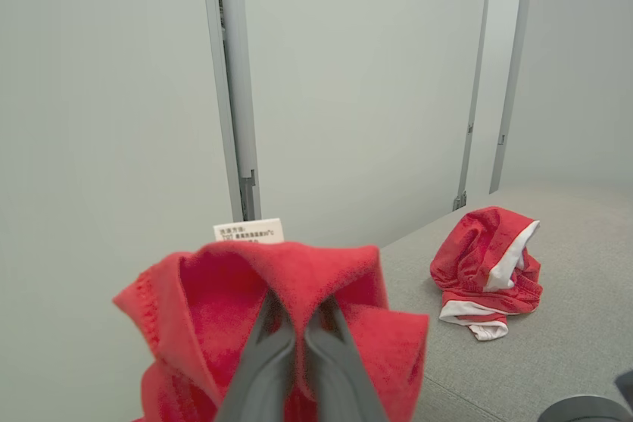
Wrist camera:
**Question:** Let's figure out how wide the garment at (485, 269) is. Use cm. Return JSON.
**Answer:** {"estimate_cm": 14.3}

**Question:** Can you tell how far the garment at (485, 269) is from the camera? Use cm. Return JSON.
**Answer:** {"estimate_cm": 44.4}

